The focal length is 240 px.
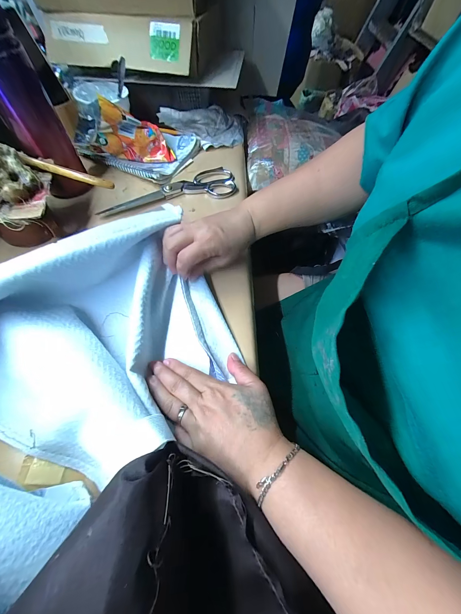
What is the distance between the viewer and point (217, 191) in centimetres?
41.9

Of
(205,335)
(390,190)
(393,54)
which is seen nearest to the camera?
(390,190)

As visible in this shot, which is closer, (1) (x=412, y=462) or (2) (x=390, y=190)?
(1) (x=412, y=462)

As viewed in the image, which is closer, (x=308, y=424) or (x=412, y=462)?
(x=412, y=462)

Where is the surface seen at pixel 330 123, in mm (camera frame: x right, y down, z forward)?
(308, -565, 730)

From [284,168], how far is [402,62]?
7.477 ft

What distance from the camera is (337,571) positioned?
0.465ft

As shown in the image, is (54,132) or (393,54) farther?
(393,54)

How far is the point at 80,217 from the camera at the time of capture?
1.241 ft

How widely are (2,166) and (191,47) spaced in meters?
0.37

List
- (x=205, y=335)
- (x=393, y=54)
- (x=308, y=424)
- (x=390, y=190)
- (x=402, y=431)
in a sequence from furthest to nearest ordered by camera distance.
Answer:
(x=393, y=54), (x=308, y=424), (x=205, y=335), (x=390, y=190), (x=402, y=431)

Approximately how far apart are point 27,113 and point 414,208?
46.4 cm

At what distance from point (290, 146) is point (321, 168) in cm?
28.4

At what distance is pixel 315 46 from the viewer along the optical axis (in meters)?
1.90

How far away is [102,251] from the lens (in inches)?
9.91

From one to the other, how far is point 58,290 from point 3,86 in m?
0.27

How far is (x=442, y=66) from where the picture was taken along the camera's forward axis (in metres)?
0.19

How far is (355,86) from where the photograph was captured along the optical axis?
1.58 m

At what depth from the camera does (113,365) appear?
8.91 inches

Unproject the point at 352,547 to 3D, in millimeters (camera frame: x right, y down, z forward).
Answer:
(74, 146, 144)

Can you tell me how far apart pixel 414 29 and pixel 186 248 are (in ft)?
8.51

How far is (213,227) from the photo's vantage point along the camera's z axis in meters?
0.27

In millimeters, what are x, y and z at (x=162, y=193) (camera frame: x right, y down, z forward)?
(-116, -194, 404)
